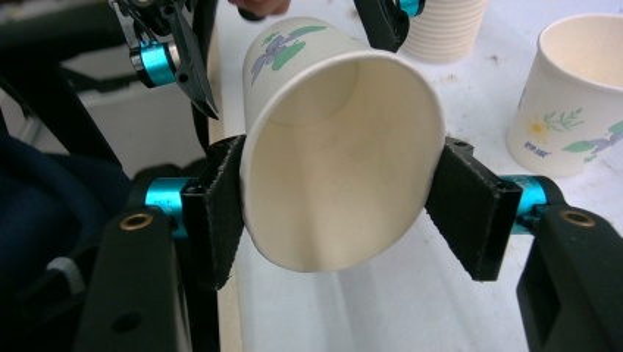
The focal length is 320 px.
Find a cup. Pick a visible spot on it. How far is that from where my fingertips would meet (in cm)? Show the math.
Where the fingertips would meet: pixel (336, 194), depth ≈ 11.2 cm
Cup: pixel (564, 129), depth ≈ 18.2 cm
Forward = object depth - fingertip depth = 18.2 - 11.2 = 7.0 cm
Right of the fingertips ≈ 13.7 cm
Down from the fingertips ≈ -3.3 cm
Straight-line distance = √(forward² + right² + down²) = √(7.0² + 13.7² + (-3.3)²) = 15.7 cm
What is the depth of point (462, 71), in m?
0.292
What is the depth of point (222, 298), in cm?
19.3
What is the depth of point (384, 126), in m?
0.120
